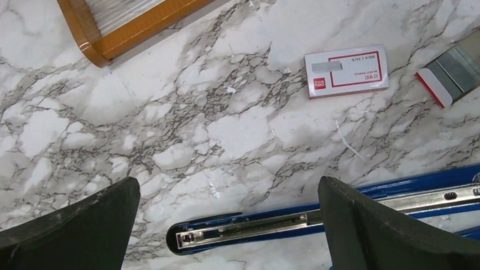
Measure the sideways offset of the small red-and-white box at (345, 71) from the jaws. Right by 9.6 cm.
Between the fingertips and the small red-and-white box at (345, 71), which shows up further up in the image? The small red-and-white box at (345, 71).
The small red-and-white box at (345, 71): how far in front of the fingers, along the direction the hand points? 13.9 cm.
